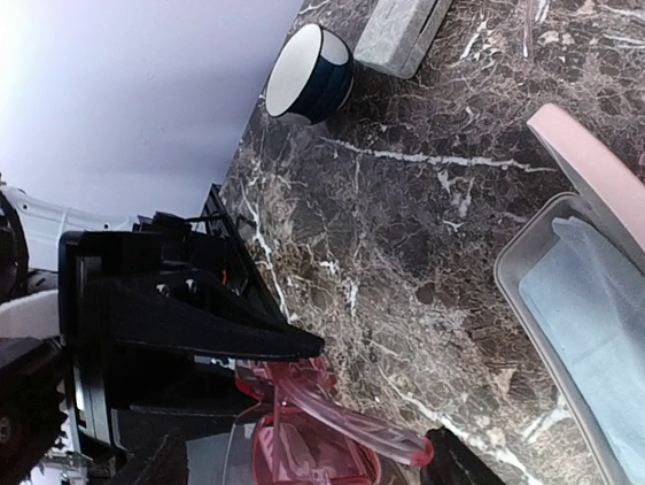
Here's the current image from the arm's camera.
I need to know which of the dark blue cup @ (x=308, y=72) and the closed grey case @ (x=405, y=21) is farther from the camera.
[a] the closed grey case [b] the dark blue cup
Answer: [b]
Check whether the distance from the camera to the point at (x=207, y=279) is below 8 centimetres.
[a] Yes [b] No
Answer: [b]
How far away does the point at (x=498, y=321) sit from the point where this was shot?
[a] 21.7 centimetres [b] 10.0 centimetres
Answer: [a]
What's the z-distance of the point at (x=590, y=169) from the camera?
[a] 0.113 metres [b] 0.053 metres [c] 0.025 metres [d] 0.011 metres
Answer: [a]
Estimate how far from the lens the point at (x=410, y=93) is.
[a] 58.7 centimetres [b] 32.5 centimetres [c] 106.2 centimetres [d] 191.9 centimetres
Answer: [b]
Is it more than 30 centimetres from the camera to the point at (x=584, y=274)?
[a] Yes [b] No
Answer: [b]
